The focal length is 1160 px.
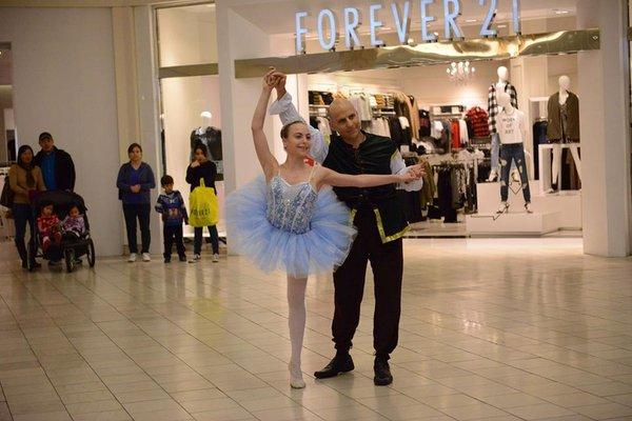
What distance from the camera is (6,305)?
1069 centimetres

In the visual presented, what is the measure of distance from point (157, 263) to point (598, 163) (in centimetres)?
552

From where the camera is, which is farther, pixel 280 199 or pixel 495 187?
pixel 495 187

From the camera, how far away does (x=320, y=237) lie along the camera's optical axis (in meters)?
6.21

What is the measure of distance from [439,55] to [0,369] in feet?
25.4

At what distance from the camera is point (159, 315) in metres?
9.64

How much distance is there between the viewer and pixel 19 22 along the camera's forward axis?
15.9 m

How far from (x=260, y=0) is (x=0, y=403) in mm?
8879

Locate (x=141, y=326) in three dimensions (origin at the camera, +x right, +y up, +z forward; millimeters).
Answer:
(-1357, -906, 9000)

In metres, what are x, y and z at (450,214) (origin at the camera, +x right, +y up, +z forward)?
(2.28, -0.06, 19.62)

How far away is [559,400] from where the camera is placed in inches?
225

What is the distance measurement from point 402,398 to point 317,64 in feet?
28.8

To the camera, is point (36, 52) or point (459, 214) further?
point (459, 214)

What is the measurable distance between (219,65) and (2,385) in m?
8.65

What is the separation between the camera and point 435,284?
1101cm

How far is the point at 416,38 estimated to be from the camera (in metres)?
14.9

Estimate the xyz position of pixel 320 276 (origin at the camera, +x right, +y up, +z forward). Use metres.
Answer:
(0.05, -0.69, 12.15)

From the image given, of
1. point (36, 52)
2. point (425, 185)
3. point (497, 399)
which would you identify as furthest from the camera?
point (425, 185)

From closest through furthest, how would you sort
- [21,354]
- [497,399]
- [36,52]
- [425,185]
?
[497,399] < [21,354] < [36,52] < [425,185]

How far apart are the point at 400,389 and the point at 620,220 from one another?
7432 mm

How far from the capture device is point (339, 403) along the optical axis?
19.3 feet

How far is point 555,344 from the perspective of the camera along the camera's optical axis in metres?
7.36
